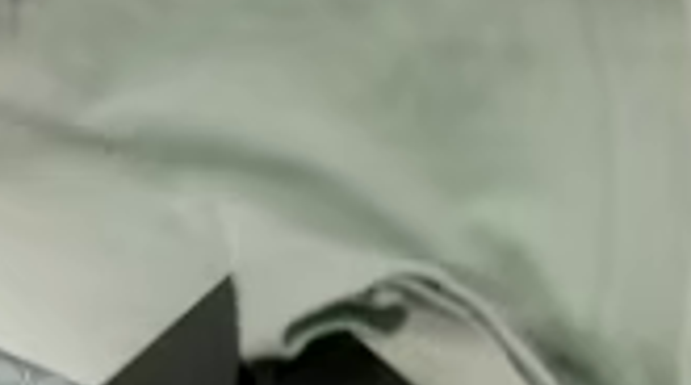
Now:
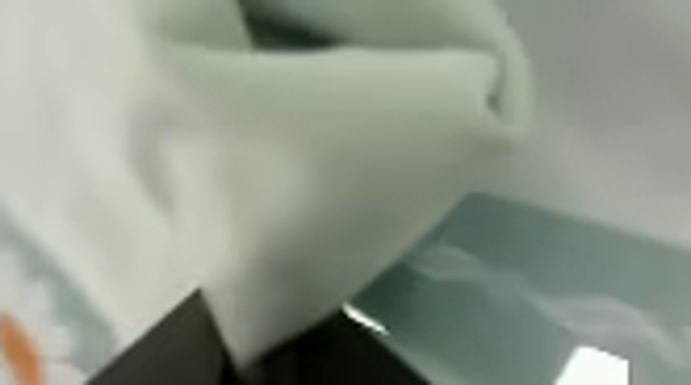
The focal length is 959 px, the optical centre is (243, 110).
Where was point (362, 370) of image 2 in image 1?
on the gripper
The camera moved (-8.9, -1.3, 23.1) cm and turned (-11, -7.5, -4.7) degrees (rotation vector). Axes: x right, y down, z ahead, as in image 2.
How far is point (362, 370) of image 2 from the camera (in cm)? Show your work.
In image 1: it moves with the camera, so can't triangulate
Depth ≈ 14.2 cm
